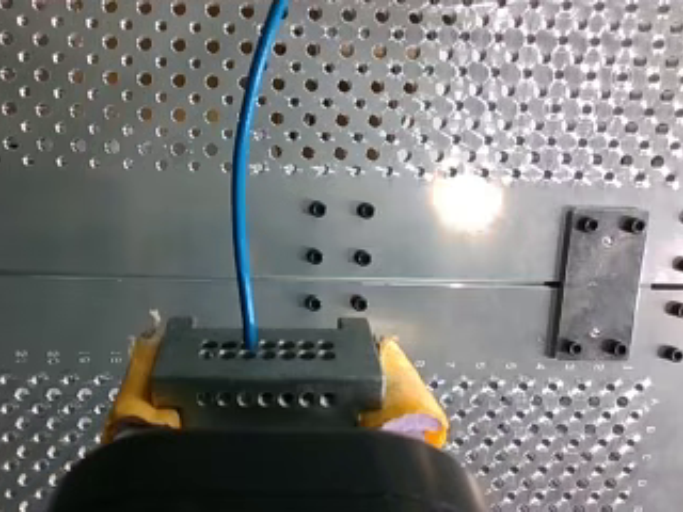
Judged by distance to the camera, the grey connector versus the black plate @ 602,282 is closer.
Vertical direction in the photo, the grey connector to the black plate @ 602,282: up.
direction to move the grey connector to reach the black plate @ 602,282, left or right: right
